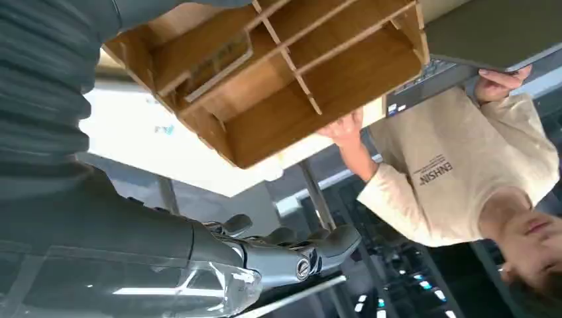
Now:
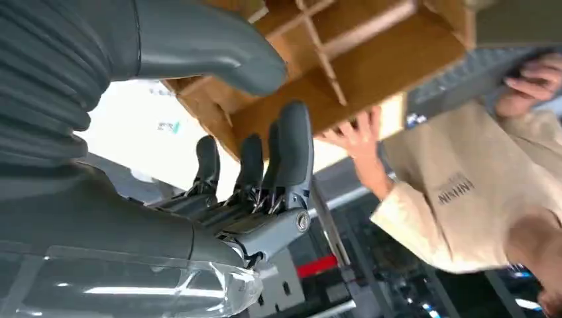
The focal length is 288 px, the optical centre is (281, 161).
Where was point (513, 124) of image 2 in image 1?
[492, 108]
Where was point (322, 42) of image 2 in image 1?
[296, 67]
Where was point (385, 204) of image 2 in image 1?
[370, 185]
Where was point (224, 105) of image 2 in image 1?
[219, 115]
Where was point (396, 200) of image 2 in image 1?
[380, 181]
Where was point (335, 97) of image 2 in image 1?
[312, 109]
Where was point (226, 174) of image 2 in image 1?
[220, 166]
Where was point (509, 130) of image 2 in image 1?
[488, 114]
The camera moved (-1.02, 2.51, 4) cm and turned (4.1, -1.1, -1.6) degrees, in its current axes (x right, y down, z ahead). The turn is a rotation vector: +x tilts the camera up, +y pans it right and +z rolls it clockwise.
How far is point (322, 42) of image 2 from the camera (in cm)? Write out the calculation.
Match in image 1: (296, 67)
Lens distortion: small
With the camera's turn undone = (296, 67) rotated by (-4.1, 1.1, 1.6) degrees = (303, 90)
Disparity in y = 90 − 42 = 48 px
Pixels from centre = 90 − 161 = -71 px
Depth = (focal length × move down − pixels from centre × move ahead) / disparity = (288 × 2.51 − (-71) × 4) / 48 = (722.88 − (-284)) / 48 = 1006.88 / 48 = 21.0 cm
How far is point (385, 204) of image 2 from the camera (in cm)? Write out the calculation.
Match in image 1: (370, 185)
Lens distortion: small
With the camera's turn undone = (370, 185) rotated by (-4.1, 1.1, 1.6) degrees = (376, 209)
Disparity in x = 376 − 385 = -9 px, too small to triangulate
Depth by eye ≈ 78.5 cm
